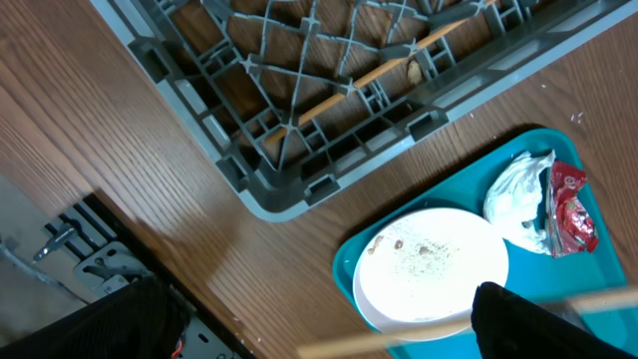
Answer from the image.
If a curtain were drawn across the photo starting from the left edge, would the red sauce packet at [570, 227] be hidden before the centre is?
no

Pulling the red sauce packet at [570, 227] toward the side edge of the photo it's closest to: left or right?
right

